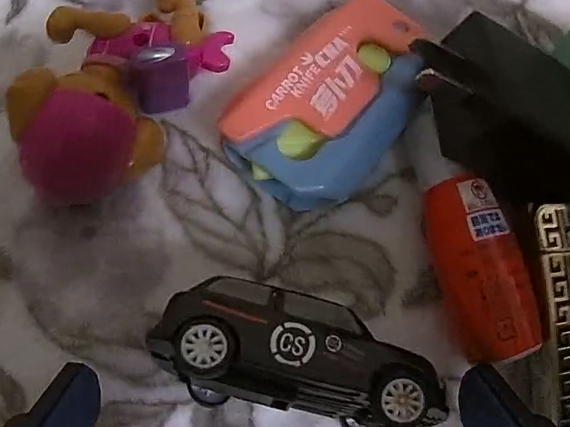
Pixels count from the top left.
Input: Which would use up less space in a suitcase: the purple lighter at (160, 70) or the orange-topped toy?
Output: the purple lighter
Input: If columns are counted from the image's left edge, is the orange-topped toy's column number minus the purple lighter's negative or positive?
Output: positive
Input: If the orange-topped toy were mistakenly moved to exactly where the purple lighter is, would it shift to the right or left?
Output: left
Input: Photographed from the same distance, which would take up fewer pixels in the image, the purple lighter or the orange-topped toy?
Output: the purple lighter
